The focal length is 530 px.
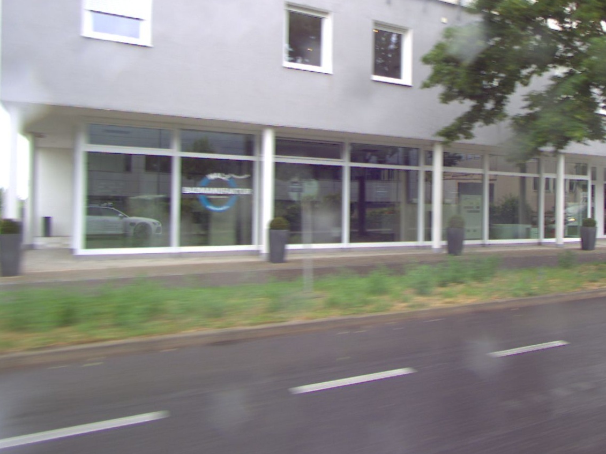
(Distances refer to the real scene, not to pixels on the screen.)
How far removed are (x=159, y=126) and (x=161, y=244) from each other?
3121mm

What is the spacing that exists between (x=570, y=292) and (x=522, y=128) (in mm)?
3926

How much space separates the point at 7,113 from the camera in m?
11.0

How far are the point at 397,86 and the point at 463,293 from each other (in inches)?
325

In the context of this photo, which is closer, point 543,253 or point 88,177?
point 88,177

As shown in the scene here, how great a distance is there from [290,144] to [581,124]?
848 centimetres

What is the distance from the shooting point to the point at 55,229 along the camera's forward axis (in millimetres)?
19755

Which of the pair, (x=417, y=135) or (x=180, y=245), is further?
(x=417, y=135)

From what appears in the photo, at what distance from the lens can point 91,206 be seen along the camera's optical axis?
12.4 meters

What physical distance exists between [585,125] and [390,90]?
20.5ft

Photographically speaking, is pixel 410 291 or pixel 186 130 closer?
pixel 410 291

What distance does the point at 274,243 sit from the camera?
12.4 meters

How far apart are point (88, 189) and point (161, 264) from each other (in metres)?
2.58

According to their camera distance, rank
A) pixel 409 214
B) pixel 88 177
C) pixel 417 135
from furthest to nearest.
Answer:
pixel 409 214 > pixel 417 135 > pixel 88 177

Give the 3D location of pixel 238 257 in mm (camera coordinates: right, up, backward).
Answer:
(-1431, -661, -12458)

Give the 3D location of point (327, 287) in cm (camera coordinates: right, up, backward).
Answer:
(34, -77, -699)

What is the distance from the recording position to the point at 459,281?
313 inches

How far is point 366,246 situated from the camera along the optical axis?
14871 mm

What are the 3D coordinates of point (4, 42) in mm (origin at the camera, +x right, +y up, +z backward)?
(-5572, 3373, -10727)

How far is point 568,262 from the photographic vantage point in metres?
10.5

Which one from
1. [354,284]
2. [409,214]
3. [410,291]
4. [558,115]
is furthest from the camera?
[409,214]

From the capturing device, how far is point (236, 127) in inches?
533

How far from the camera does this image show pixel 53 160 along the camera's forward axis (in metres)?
19.6
